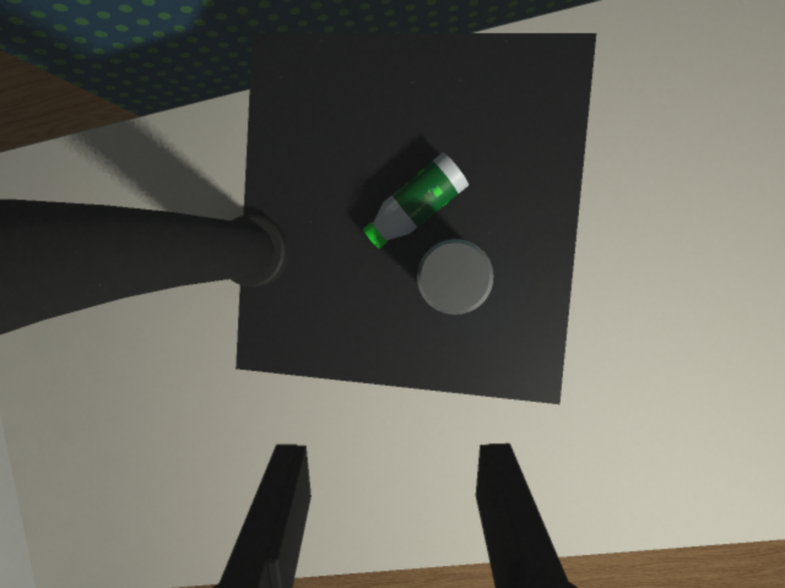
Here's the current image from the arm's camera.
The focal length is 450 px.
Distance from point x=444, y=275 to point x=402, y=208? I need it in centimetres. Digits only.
10.7

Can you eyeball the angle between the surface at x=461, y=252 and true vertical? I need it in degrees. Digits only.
90

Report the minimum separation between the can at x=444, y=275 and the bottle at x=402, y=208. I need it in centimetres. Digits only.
3.5

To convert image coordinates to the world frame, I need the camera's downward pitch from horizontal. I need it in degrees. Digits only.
81

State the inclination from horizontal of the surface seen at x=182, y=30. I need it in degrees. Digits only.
90

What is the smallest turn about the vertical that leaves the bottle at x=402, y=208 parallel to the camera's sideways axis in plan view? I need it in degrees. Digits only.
39

